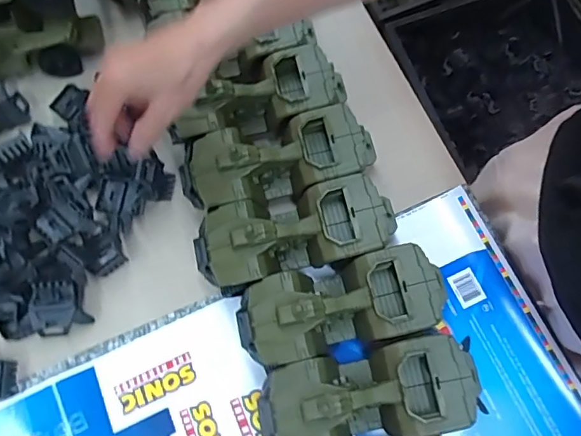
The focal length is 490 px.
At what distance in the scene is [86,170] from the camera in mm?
541

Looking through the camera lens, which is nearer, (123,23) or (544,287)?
(544,287)

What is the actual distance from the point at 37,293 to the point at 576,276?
19.14 inches

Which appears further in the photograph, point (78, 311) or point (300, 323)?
point (78, 311)

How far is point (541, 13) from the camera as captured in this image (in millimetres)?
1102

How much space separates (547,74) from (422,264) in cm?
83.5

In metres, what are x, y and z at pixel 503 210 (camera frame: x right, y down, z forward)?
(0.221, -0.008, 0.493)

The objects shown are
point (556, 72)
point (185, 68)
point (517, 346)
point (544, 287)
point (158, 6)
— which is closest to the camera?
point (185, 68)

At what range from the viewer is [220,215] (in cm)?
47.7

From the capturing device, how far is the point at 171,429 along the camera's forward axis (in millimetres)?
484

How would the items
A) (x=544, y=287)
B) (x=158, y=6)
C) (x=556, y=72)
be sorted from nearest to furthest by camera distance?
(x=544, y=287), (x=158, y=6), (x=556, y=72)

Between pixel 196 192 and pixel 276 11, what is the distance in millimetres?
197

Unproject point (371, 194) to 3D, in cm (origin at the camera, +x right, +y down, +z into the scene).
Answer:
(7.8, -2.3, 46.8)

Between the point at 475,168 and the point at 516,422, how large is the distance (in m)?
0.655

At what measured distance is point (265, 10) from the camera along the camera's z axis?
37.0 centimetres

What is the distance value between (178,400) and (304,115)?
0.308 meters

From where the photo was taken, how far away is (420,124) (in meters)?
0.616

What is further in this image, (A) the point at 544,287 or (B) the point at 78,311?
(B) the point at 78,311

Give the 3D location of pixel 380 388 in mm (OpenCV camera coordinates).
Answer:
(78, 146, 420)

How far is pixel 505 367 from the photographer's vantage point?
47.6 cm

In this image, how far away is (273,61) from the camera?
0.515 metres

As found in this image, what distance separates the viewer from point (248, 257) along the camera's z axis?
18.00 inches

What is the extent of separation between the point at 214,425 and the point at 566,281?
0.344m
